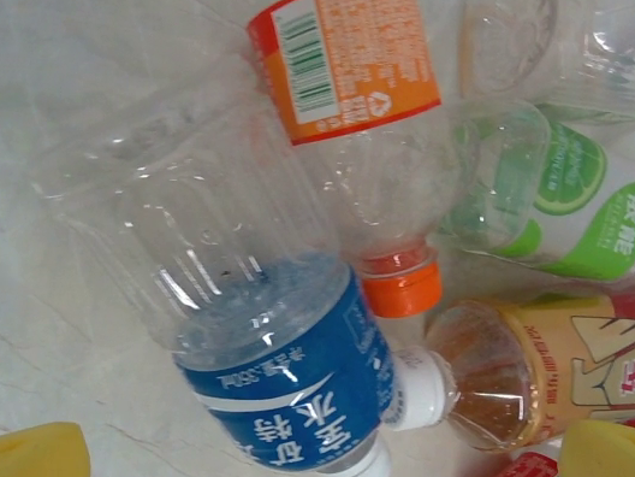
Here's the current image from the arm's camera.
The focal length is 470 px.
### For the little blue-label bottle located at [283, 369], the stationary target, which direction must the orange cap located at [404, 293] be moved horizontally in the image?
left

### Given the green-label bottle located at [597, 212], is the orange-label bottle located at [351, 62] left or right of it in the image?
left

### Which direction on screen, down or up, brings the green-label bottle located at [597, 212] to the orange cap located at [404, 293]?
down

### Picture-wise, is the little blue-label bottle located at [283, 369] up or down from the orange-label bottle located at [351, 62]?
down

